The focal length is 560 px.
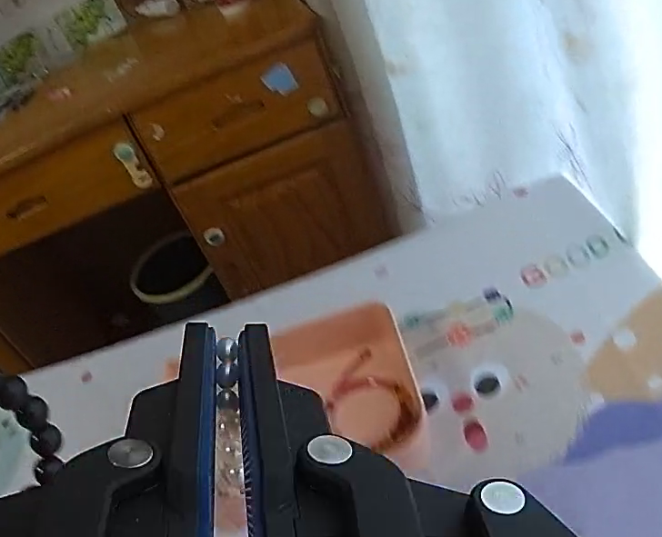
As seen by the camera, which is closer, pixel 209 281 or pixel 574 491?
pixel 574 491

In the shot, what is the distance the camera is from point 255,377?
102mm

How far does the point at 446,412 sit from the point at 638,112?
9.97 inches

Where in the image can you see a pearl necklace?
(226,437)

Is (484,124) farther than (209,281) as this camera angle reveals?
No

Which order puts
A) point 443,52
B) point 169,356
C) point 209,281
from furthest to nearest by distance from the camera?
point 209,281 > point 443,52 > point 169,356

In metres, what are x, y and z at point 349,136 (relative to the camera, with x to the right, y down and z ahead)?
(0.037, -0.234, 0.987)

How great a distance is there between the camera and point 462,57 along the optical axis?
0.551m

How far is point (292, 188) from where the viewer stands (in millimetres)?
1021

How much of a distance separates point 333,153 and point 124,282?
861mm

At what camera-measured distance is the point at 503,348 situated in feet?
1.345

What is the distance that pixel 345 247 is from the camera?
44.87 inches

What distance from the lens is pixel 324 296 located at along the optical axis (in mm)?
503

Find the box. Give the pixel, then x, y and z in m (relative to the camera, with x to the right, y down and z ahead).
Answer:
(343, 337), at (0.011, 0.055, 0.445)

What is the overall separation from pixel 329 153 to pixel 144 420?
36.97 inches

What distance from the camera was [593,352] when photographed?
382mm

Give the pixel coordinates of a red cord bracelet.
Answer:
(370, 401)

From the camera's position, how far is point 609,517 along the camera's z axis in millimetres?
295

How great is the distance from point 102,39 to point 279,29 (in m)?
0.620

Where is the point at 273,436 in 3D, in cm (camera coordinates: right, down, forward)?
(-0.9, 2.7, 8.7)
